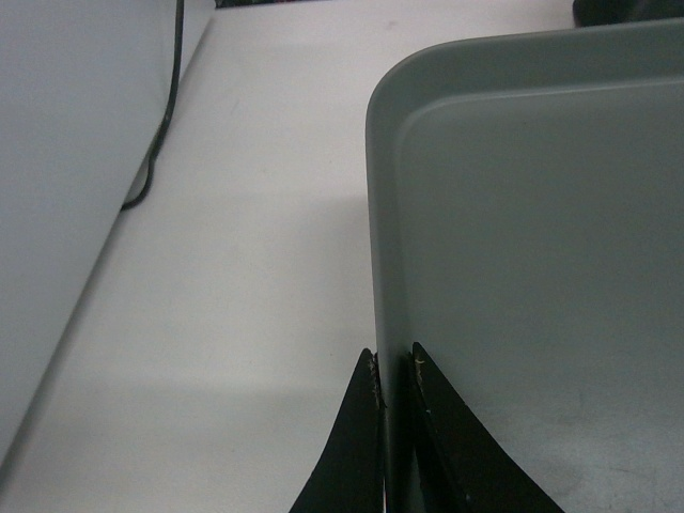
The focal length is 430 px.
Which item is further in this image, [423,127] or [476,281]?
[423,127]

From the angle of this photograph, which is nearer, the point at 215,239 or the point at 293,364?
the point at 293,364

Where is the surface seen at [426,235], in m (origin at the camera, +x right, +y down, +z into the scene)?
(0.023, -0.009, 0.123)

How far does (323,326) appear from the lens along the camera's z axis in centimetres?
20.0

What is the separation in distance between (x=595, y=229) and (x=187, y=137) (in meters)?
0.248

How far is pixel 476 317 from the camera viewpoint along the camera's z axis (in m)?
0.109

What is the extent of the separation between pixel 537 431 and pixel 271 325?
13.4cm

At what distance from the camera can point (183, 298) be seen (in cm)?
21.7

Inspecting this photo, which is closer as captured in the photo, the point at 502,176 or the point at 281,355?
the point at 502,176

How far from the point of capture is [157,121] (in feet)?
0.883

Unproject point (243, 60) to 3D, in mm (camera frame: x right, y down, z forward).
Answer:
(-79, -156, 326)

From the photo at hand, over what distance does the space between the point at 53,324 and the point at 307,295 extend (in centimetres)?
11.6

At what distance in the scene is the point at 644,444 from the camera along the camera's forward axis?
91 millimetres

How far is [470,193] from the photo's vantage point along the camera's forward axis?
12.9cm

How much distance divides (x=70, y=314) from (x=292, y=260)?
0.360ft

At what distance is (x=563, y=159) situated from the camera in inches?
5.15

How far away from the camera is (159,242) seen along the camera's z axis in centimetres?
23.9
